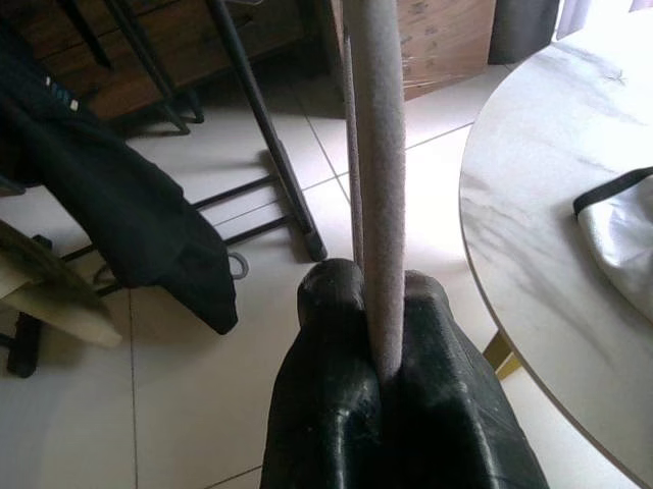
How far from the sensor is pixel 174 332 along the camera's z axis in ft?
2.71

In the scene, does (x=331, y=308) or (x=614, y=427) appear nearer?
(x=331, y=308)

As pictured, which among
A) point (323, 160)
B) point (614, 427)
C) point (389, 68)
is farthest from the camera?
point (323, 160)

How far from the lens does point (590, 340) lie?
0.798 ft

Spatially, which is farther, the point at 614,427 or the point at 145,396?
the point at 145,396

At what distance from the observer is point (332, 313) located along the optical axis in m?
0.07

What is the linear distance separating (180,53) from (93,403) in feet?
2.45

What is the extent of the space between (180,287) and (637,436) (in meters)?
0.56

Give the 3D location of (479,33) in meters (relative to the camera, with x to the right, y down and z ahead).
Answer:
(0.344, -0.487, 0.937)

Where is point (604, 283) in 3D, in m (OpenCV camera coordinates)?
(0.178, 0.027, 0.263)

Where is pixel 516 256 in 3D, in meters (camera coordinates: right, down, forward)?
(0.131, 0.009, 0.284)

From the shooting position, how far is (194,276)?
0.65 m

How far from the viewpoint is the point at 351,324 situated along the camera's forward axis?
0.07 m

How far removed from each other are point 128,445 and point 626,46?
938 millimetres

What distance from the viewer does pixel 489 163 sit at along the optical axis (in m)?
0.34

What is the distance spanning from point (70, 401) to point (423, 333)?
95.8 centimetres

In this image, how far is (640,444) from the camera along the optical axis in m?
0.22

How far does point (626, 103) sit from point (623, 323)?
0.20 m

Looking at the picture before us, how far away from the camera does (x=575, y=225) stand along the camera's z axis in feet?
0.95

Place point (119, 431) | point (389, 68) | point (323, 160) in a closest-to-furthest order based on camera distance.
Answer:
1. point (389, 68)
2. point (119, 431)
3. point (323, 160)

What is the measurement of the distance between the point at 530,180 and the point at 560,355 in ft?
0.45

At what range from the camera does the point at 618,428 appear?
8.81 inches

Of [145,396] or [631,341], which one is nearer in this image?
[631,341]
